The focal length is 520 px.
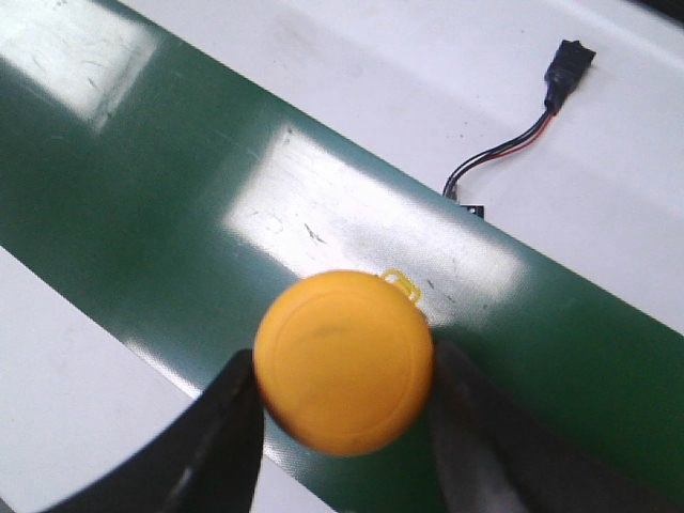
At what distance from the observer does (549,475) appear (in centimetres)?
6.7

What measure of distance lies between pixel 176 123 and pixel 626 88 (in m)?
0.259

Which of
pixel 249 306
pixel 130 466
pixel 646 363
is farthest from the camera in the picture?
pixel 249 306

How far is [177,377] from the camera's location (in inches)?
10.09

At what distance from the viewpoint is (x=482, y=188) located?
1.042ft

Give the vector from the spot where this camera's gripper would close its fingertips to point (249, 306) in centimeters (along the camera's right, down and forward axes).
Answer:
(-4.6, -0.2, 14.0)

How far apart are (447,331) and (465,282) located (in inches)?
0.93

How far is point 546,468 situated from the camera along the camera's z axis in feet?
0.223

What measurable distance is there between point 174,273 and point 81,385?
5.19 inches

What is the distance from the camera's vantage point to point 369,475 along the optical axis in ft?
0.767

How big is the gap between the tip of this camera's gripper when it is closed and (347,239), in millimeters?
140

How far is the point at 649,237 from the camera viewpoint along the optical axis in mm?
297

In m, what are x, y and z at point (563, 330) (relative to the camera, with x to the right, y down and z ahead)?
(0.097, 0.037, 0.229)

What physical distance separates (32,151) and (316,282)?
25.4cm

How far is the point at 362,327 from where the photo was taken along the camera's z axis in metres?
0.103

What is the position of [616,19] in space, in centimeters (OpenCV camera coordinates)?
(16.8, -13.6, 32.1)

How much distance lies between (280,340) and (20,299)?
0.321 m

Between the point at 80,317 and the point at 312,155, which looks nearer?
the point at 312,155

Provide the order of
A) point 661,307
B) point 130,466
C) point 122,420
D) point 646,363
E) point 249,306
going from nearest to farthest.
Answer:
point 130,466 < point 646,363 < point 249,306 < point 661,307 < point 122,420

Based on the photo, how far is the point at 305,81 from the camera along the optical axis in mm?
349

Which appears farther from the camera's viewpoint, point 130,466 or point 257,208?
point 257,208

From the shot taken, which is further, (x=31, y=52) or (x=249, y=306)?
(x=31, y=52)

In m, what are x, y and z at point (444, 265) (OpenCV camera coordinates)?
(0.048, 0.010, 0.242)

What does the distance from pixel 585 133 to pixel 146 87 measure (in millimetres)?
251

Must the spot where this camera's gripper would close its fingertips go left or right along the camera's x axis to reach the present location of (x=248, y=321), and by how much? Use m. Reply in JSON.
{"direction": "left", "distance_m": 0.047}

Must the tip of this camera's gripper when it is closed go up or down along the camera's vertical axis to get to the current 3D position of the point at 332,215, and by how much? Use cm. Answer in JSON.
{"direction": "up", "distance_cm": 4.6}

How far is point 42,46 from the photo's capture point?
30.4 cm
